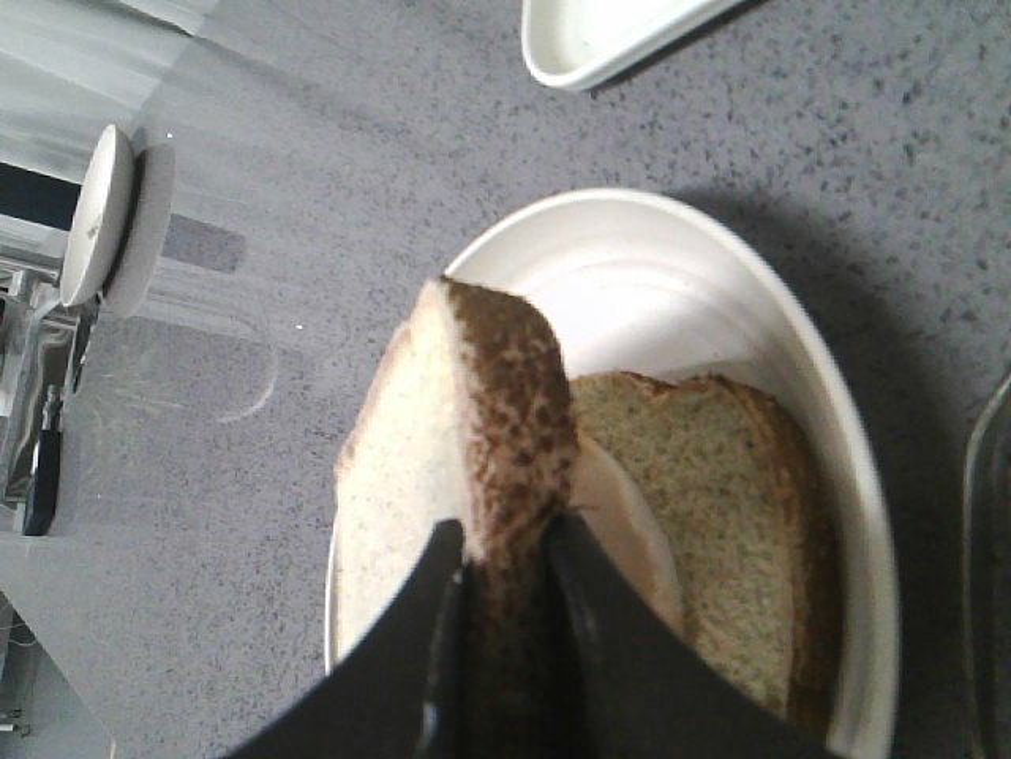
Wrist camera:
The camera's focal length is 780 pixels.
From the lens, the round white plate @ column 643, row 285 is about 0.191 metres away.
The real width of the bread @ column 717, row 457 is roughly 0.031 metres.
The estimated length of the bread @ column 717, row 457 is 0.066 metres.
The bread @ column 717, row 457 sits 0.151 metres from the camera.
